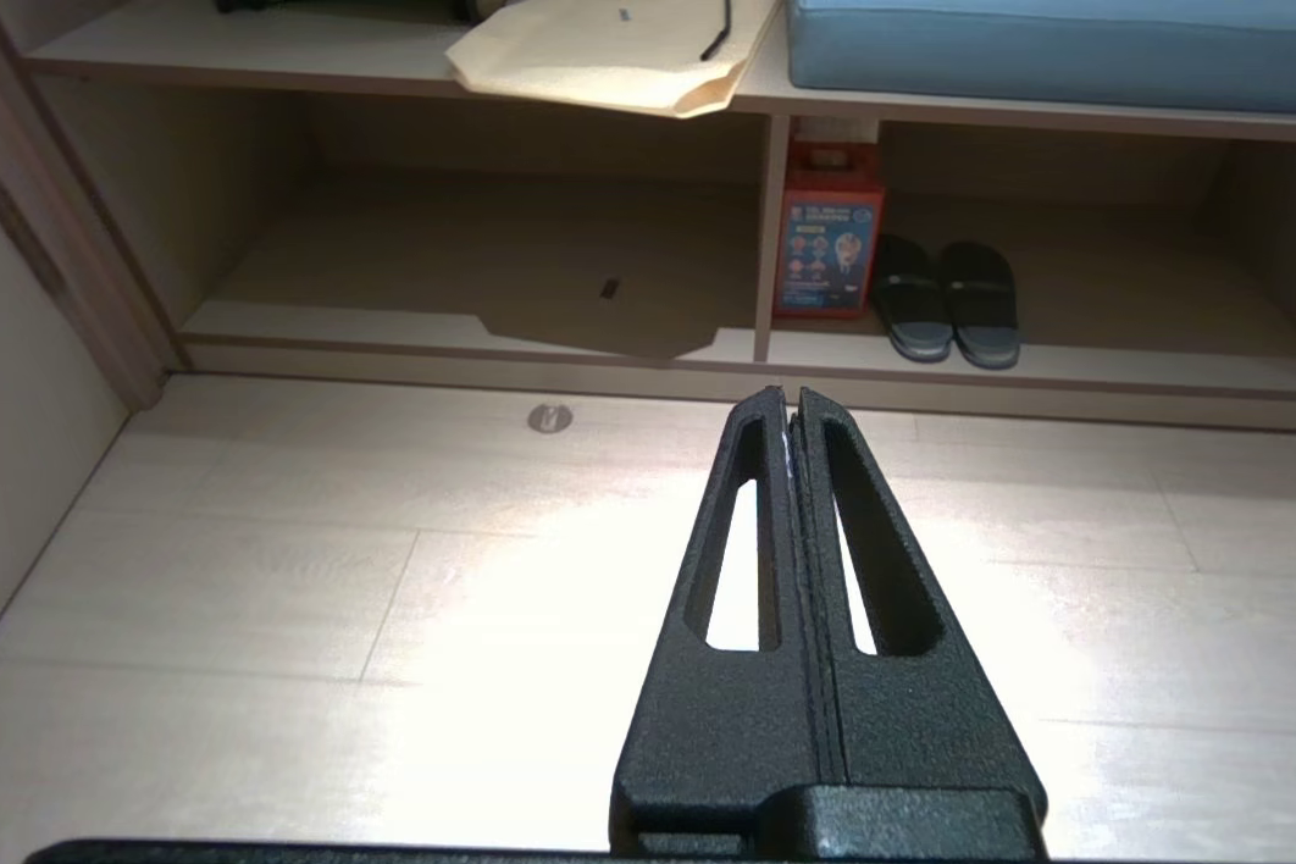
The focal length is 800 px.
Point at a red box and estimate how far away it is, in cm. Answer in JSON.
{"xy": [832, 203], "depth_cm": 100.7}
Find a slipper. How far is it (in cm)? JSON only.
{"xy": [974, 270], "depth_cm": 116.6}
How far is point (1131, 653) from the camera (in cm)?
84.8
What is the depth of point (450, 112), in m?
1.323
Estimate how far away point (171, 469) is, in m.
0.981
